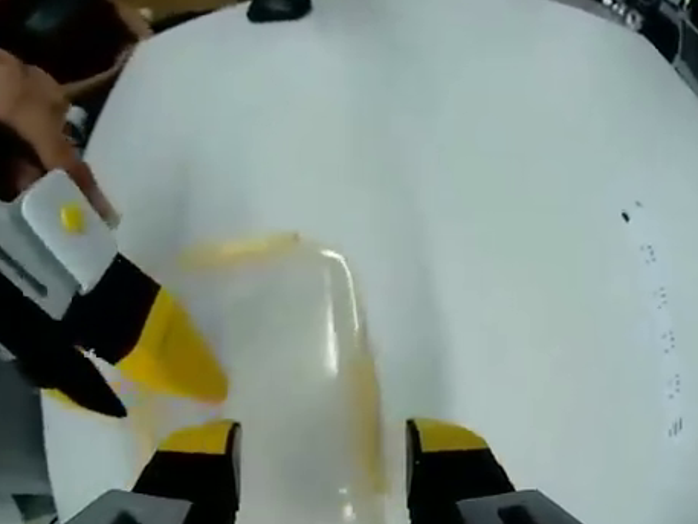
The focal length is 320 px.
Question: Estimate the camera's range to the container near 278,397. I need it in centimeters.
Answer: Approximately 19.2 cm.

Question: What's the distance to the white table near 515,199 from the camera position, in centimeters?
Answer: Approximately 23.4 cm.

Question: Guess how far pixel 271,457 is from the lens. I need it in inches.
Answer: Approximately 7.0 in.

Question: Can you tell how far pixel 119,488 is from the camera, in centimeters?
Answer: Approximately 16.3 cm.

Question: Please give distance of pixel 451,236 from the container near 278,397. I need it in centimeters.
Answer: Approximately 16.3 cm.

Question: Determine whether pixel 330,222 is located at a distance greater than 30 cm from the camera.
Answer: No.

